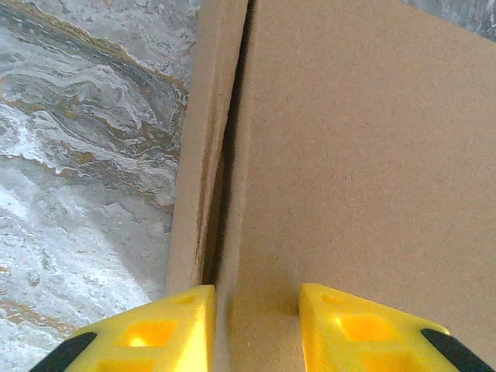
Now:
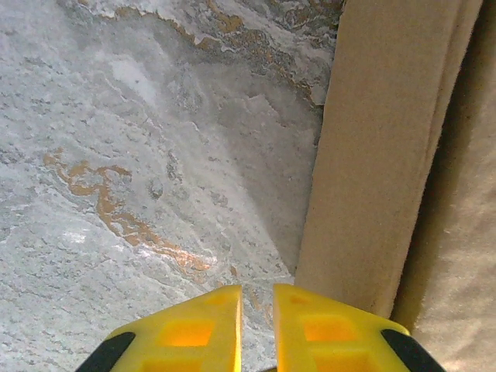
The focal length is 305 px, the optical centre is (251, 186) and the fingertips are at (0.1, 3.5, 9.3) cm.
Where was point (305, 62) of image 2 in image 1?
[149, 177]
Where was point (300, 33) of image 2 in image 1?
[141, 159]
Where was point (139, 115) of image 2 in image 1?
[13, 227]
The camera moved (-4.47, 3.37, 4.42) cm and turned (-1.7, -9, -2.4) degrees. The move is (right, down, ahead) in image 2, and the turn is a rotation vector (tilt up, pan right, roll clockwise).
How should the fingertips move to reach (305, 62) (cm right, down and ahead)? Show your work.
Match in image 1: (149, 177)
Lens distortion: small
Without the rotation = (149, 177) rotated by (1.7, 9, 2.4) degrees = (201, 165)
Parallax in x = 201 - 305 = -104 px
Pixels from centre = 201 - 251 = -50 px
Depth = (focal length × move right - pixels from centre × move ahead) / parallax = (305 × (-4.47) - (-50) × 4.42) / (-104) = (-1363.35 - (-221)) / (-104) = -1142.35 / (-104) = 11.0 cm
Right of the camera = (x - centre x) × depth / focal length = (305 - 251) × 11.0 / 305 = 1.9 cm
Down from the camera = (y - centre y) × depth / focal length = (62 - 186) × 11.0 / 305 = -4.5 cm
Offset = (right, down, depth) - fingertips = (1.9, -4.5, 11.0) - (0.1, 3.5, 9.3) = (1.8, -8.0, 1.7) cm
Would the fingertips close on that exact spot? no
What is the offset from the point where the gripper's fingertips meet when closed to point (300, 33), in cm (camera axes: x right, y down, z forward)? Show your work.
Match in image 1: (141, 159)
Lens distortion: small
Without the rotation = (141, 159) rotated by (1.7, 9, 2.4) degrees = (194, 148)
Parallax in y = 148 - 33 = 115 px
Pixels from centre = 148 - 186 = -38 px
Depth = (focal length × move down - pixels from centre × move ahead) / parallax = (305 × 3.37 - (-38) × 4.42) / 115 = (1027.85 - (-167.96)) / 115 = 1195.81 / 115 = 10.4 cm
Right of the camera = (x - centre x) × depth / focal length = (300 - 251) × 10.4 / 305 = 1.7 cm
Down from the camera = (y - centre y) × depth / focal length = (33 - 186) × 10.4 / 305 = -5.2 cm
Offset = (right, down, depth) - fingertips = (1.7, -5.2, 10.4) - (0.1, 3.5, 9.3) = (1.6, -8.7, 1.1) cm
Would the fingertips close on that exact spot? no
